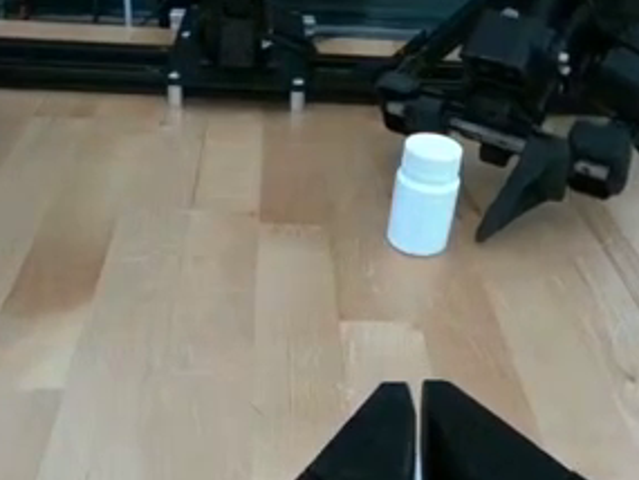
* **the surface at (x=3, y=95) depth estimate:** 62 cm
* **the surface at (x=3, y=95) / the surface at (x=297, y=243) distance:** 32 cm
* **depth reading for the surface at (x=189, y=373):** 37 cm
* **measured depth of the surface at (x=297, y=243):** 47 cm
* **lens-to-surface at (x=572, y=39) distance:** 53 cm
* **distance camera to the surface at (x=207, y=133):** 59 cm
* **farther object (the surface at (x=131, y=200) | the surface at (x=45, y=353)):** the surface at (x=131, y=200)
